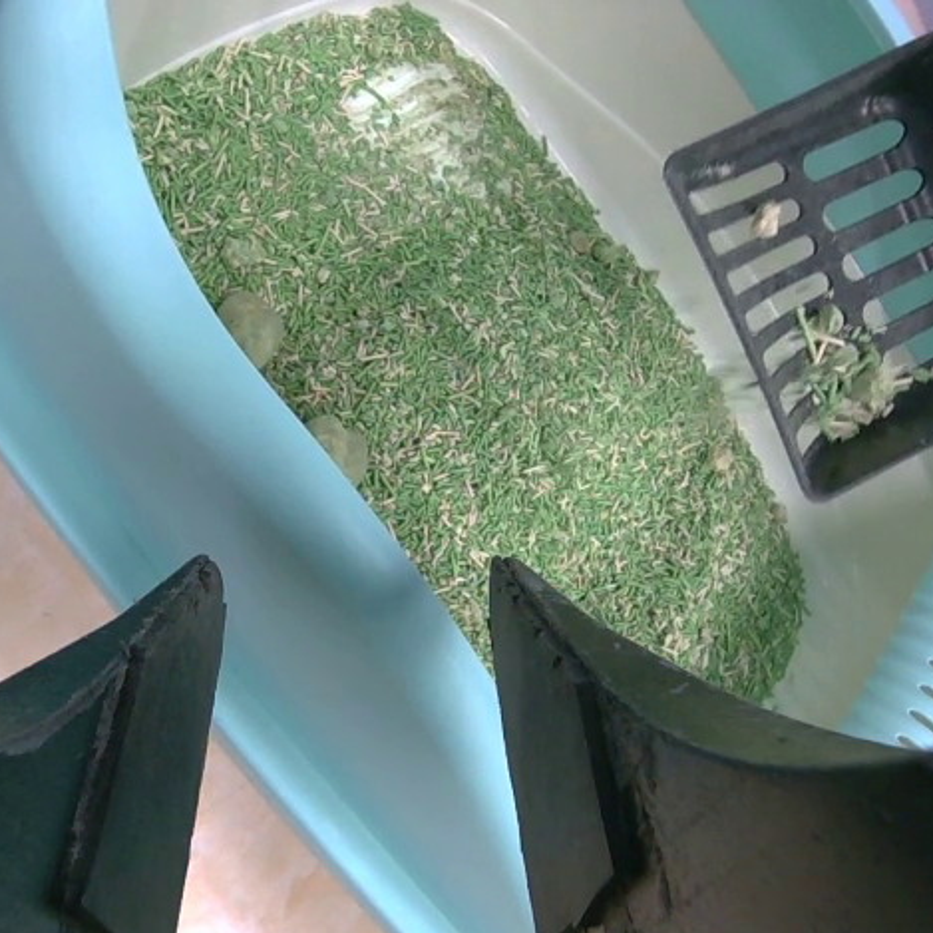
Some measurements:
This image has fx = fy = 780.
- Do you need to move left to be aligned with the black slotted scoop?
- no
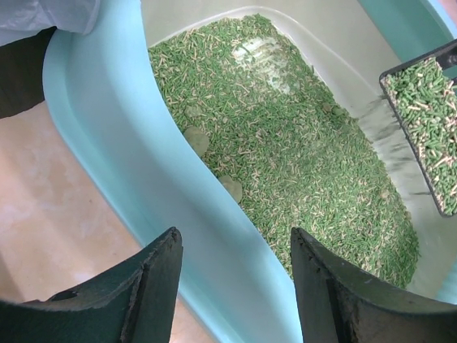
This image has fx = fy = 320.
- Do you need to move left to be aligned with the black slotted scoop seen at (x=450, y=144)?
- no
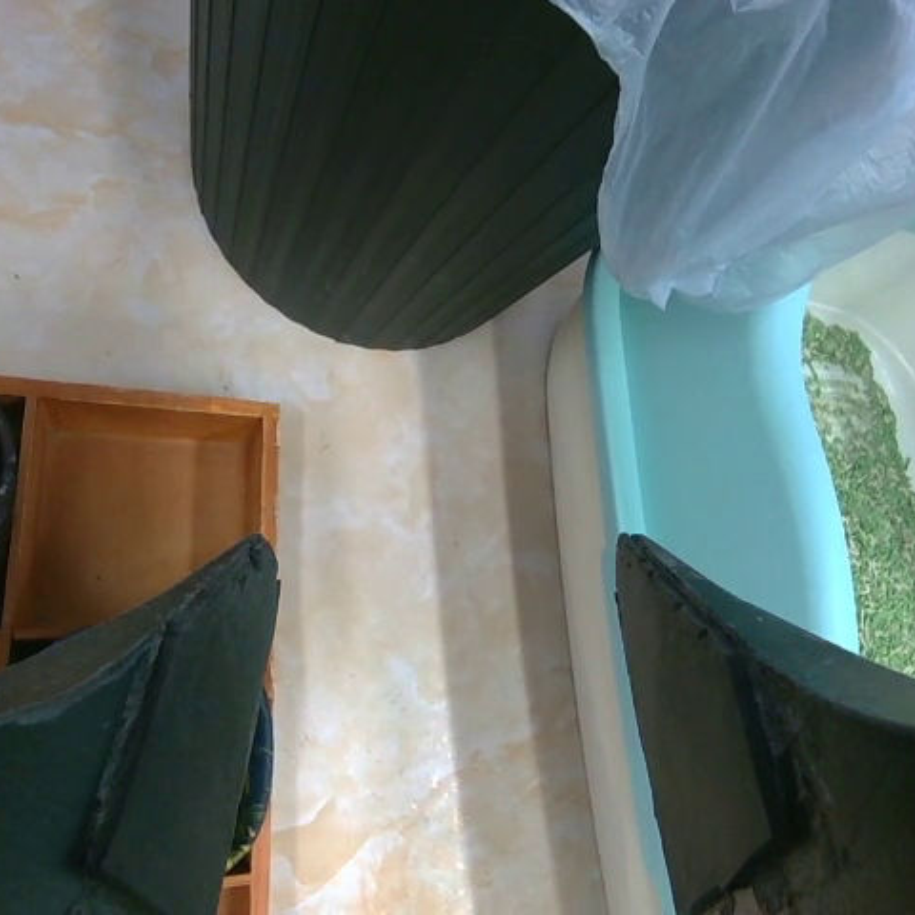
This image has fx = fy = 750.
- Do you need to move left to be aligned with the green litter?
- no
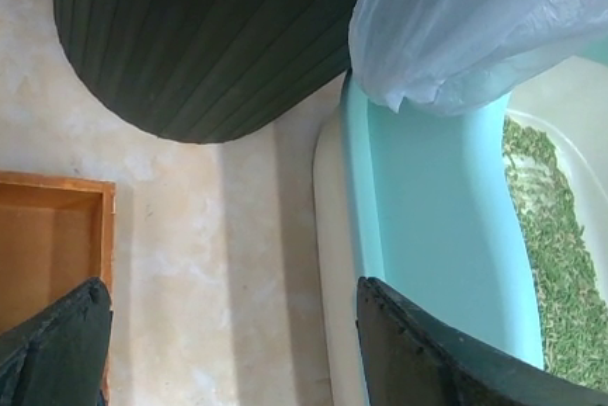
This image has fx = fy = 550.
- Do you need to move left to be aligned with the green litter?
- no
